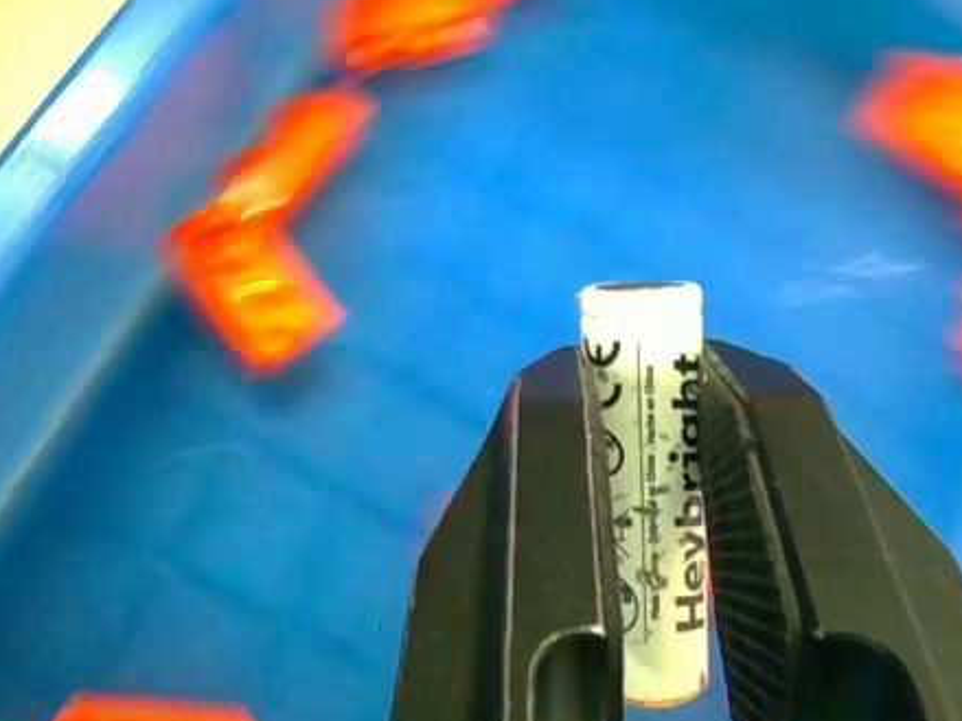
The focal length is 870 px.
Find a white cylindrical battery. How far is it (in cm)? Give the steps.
Location: (651, 491)
Endpoints: (641, 286), (649, 707)
Apparent size = √((649 - 641)² + (707 - 286)²) = 421 px
Actual size ≈ 4.6 cm
Depth = focal length × actual size / apparent size = 870 × 4.6 / 421 = 9.5 cm
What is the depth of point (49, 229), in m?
0.122
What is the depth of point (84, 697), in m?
0.143
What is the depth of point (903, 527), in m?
0.065
